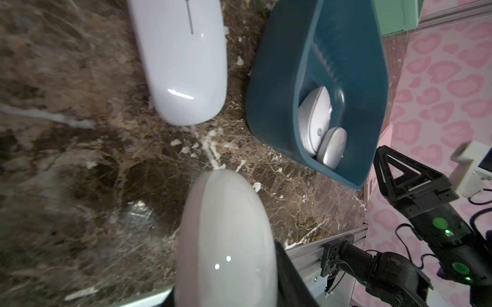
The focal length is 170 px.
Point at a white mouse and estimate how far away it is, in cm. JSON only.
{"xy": [178, 28], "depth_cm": 9.7}
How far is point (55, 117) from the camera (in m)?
0.089
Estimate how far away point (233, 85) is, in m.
0.157
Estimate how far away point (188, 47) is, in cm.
10.2
